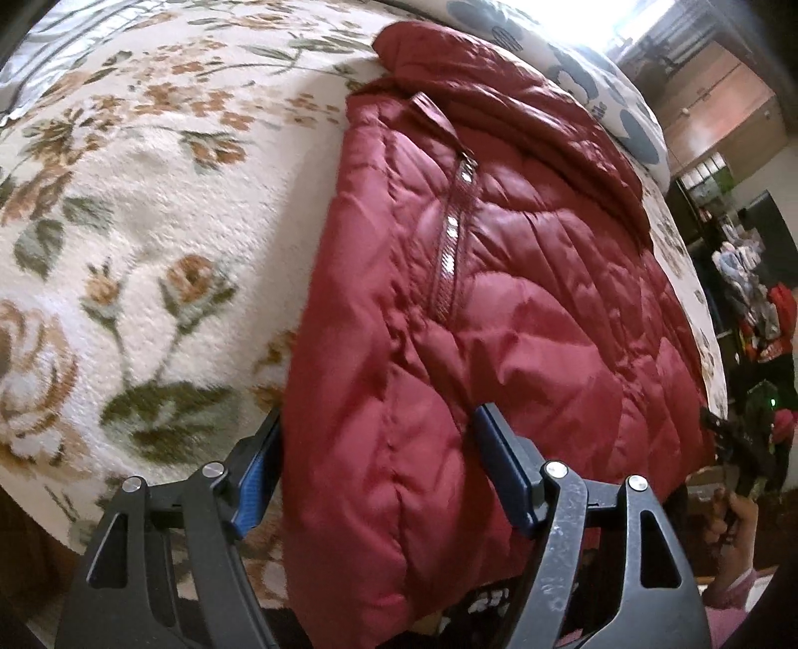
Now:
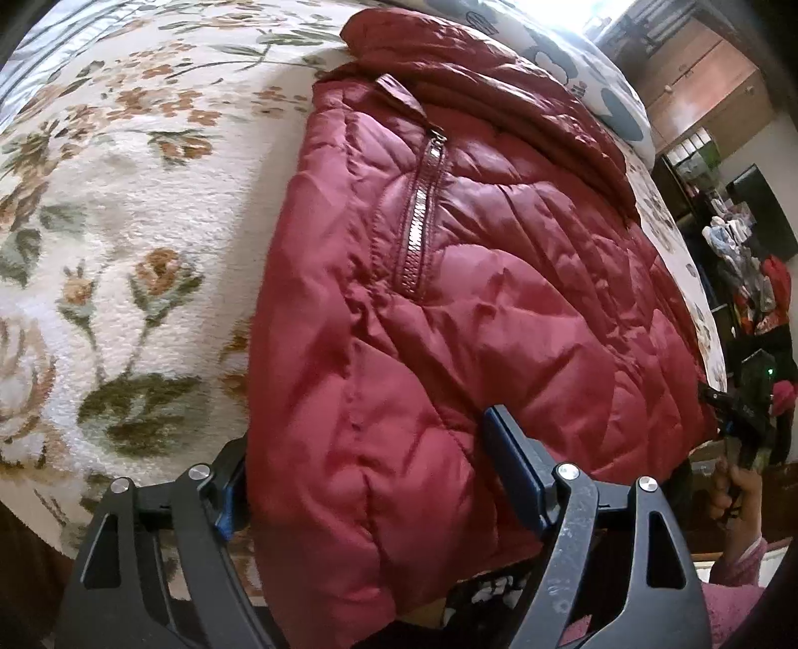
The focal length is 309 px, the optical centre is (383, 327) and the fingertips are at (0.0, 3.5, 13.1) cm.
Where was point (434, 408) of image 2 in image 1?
[459, 431]
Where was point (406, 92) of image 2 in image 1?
[440, 113]
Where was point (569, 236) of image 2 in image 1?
[587, 266]
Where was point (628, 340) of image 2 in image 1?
[635, 368]
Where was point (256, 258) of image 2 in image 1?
[290, 273]
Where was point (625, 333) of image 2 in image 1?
[633, 361]
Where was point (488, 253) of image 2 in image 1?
[513, 282]
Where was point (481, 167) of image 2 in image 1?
[508, 194]
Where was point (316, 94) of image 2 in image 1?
[351, 108]
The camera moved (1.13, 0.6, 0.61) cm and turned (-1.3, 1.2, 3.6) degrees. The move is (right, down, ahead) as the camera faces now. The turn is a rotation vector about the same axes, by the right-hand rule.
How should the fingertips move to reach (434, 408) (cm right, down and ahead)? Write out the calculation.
Same point in image 1: (459, 431)
Lens distortion: too large to triangulate
Estimated depth ≈ 10.4 cm
Right of the camera = (x − centre x) × depth / focal length = (434 − 383) × 10.4 / 309 = 1.7 cm
Down from the camera = (y − centre y) × depth / focal length = (408 − 327) × 10.4 / 309 = 2.7 cm
Offset = (right, down, depth) − fingertips = (1.7, 2.7, 10.4) − (0.0, 3.5, 13.1) = (1.7, -0.8, -2.7) cm
Between the fingers? maybe
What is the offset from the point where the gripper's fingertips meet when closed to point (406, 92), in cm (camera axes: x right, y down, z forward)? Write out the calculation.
Same point in image 1: (440, 113)
Lens distortion: too large to triangulate
Estimated depth ≈ 17.6 cm
Right of the camera ≈ 1.6 cm
Down from the camera ≈ -17.0 cm
Offset = (right, down, depth) − fingertips = (1.6, -17.0, 17.6) − (0.0, 3.5, 13.1) = (1.6, -20.5, 4.5) cm
Between the fingers? no
